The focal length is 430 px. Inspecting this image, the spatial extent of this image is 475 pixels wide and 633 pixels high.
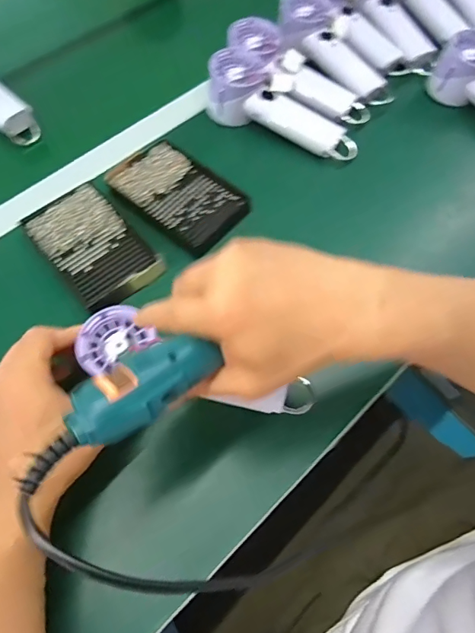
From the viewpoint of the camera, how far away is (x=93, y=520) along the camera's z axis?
364 millimetres

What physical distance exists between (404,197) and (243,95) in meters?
0.276

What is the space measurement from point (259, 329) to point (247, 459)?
25.3 centimetres

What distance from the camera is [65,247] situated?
444 millimetres

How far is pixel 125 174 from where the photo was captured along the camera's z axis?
0.481 m

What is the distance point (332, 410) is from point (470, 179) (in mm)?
359

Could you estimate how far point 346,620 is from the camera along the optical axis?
16.79 inches

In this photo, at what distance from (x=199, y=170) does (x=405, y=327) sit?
0.330 metres

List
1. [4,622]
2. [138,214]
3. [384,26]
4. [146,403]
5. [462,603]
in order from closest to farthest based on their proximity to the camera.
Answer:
[146,403] < [4,622] < [462,603] < [138,214] < [384,26]

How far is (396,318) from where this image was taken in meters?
0.256

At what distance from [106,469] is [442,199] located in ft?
1.783

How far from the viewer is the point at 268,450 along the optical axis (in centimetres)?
45.3

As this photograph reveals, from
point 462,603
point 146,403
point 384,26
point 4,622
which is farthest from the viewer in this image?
point 384,26

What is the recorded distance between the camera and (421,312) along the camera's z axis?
26.2 centimetres

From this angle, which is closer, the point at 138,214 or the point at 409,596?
the point at 409,596

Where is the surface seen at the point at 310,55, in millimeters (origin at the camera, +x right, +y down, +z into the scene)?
(98, -351, 574)

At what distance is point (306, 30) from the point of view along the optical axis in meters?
0.563

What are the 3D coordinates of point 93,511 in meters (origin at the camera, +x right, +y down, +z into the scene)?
(-0.123, 0.167, 0.366)

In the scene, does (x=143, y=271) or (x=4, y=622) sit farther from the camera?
(x=143, y=271)

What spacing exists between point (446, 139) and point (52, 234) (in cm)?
50.0

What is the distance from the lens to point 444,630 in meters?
0.329

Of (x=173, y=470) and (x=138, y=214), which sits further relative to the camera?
(x=138, y=214)

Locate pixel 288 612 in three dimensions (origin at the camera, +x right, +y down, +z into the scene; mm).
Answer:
(51, 296, 429)
